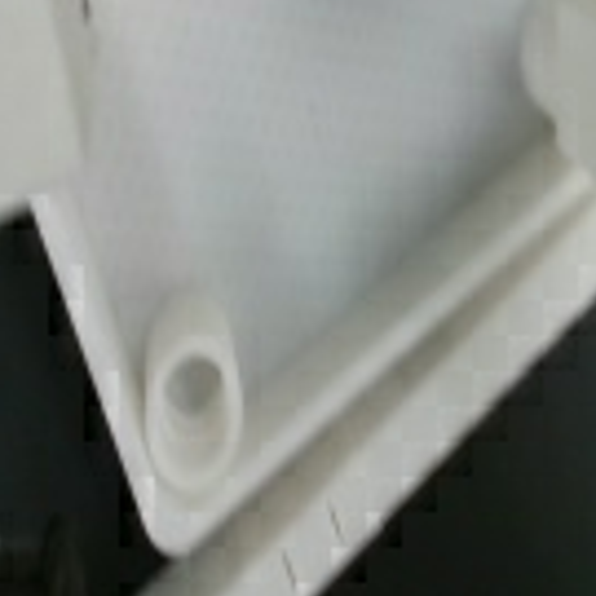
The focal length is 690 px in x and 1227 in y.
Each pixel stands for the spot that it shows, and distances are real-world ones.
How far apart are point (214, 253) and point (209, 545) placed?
0.219 feet

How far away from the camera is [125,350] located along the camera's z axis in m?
0.264

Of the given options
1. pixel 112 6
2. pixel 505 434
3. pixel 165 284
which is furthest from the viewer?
pixel 505 434

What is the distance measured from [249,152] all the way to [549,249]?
0.388 feet

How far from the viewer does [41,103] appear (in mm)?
147

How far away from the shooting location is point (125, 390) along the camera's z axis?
25.6 cm

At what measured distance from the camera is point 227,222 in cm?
26.5

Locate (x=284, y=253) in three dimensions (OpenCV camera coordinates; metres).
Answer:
(-0.005, -0.010, 0.272)

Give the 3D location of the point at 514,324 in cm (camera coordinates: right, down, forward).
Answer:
(8.4, 0.6, 26.9)

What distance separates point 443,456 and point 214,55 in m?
0.143

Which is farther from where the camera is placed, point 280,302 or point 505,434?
point 505,434

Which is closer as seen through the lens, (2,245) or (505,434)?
(2,245)

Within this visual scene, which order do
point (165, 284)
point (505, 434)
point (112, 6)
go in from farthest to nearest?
1. point (505, 434)
2. point (165, 284)
3. point (112, 6)

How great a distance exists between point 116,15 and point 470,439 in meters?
0.180

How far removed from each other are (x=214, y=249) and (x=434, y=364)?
8.8 centimetres

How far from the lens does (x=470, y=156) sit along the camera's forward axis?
280 millimetres

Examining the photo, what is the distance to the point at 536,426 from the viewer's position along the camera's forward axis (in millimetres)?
318

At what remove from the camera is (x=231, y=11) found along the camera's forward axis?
249 mm

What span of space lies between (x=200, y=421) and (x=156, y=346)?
0.90 inches

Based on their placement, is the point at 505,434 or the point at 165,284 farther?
the point at 505,434

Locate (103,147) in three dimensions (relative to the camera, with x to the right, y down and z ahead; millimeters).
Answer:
(-68, -30, 249)

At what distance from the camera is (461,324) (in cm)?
26.8

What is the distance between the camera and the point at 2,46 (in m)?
0.143
